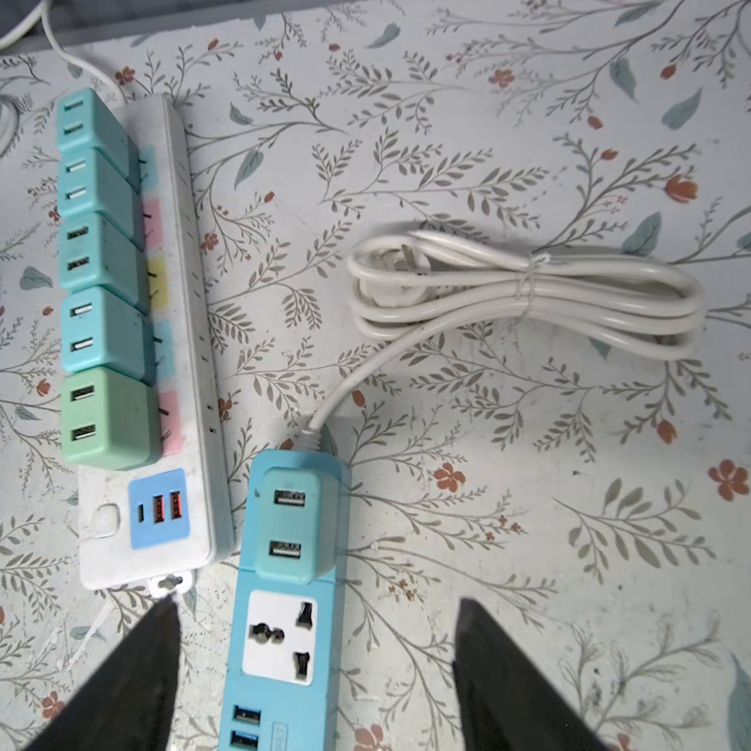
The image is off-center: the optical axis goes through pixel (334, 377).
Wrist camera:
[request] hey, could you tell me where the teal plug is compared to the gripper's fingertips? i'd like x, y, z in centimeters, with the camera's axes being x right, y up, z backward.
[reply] (-0.8, -0.5, -7.5)
